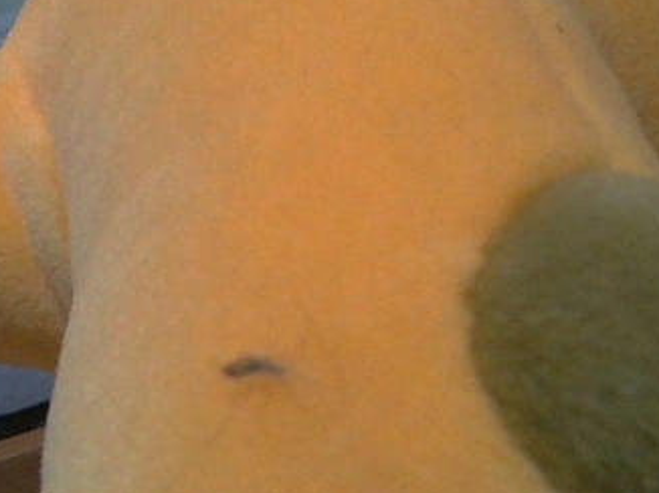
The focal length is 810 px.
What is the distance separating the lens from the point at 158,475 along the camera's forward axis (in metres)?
0.064

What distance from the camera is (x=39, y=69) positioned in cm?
9.9

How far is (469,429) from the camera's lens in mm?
62

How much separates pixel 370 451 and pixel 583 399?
1.6cm

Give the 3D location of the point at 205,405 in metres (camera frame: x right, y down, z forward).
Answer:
(-0.010, 0.013, 0.064)

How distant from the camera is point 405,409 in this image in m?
0.062

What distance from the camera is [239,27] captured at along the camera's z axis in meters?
0.073

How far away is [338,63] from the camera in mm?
68

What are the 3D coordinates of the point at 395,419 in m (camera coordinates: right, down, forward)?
(0.005, 0.013, 0.062)

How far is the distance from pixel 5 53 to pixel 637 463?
0.303 feet

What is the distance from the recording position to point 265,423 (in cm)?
6.2

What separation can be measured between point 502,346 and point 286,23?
1.30 inches

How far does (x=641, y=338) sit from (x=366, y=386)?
2.0 centimetres

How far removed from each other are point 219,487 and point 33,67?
0.210ft

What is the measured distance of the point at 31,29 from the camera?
0.105 m

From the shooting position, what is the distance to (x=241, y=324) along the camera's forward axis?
65mm

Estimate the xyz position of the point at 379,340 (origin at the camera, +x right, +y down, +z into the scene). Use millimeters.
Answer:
(4, 7, 64)
